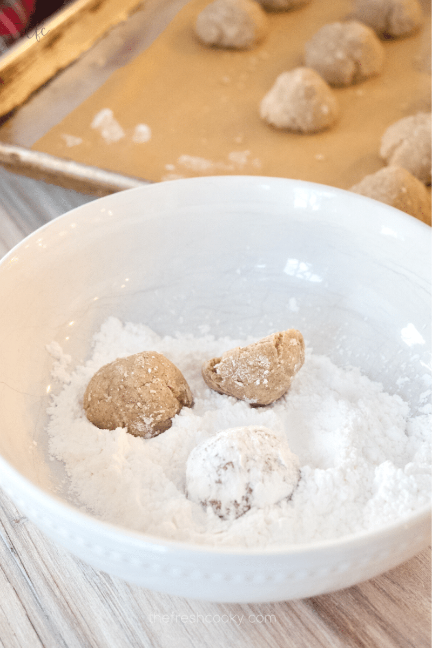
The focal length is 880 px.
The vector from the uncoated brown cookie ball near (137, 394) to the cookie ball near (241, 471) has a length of 5.3 centimeters.
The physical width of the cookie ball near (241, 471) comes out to 3.6 centimeters.
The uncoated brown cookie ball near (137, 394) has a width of 3.8 centimeters.
